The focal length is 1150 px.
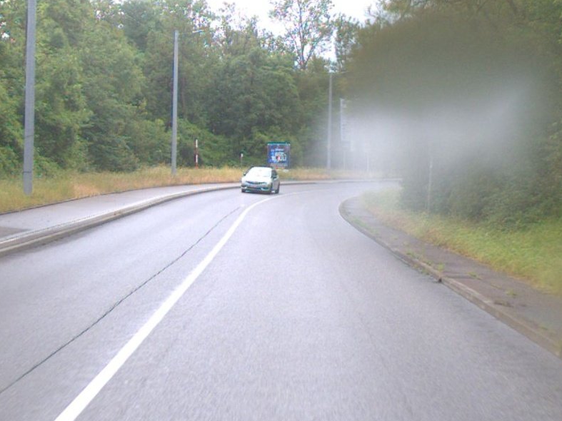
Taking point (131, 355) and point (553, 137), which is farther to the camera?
point (553, 137)

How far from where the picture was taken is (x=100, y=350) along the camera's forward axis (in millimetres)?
10416

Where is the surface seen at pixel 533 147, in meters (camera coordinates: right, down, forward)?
(7.11, -1.71, 32.28)

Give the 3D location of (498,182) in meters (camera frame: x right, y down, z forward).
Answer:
(6.65, -0.81, 35.04)

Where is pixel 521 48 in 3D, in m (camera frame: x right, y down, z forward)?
(6.21, -3.99, 29.45)

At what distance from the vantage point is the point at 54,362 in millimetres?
9743

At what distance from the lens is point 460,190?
116 ft

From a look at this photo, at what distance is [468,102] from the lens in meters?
28.5

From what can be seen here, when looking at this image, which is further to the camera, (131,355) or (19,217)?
(19,217)

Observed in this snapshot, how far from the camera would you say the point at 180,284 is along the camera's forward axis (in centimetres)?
1675

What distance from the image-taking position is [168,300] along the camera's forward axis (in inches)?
579

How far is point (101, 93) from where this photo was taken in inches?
2501

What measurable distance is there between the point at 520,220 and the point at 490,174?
578 centimetres

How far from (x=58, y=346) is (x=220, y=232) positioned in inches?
805

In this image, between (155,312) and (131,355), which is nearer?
(131,355)

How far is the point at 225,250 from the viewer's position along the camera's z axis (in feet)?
80.6

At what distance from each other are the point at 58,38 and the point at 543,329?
63.1m

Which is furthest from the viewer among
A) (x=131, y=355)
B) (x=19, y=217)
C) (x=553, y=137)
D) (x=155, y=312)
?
(x=19, y=217)

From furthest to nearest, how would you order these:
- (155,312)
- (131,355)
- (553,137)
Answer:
(553,137), (155,312), (131,355)

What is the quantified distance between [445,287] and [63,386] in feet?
32.3

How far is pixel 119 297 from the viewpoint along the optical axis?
15.0 m

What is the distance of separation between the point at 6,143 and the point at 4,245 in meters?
25.6

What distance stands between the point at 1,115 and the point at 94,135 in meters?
18.0
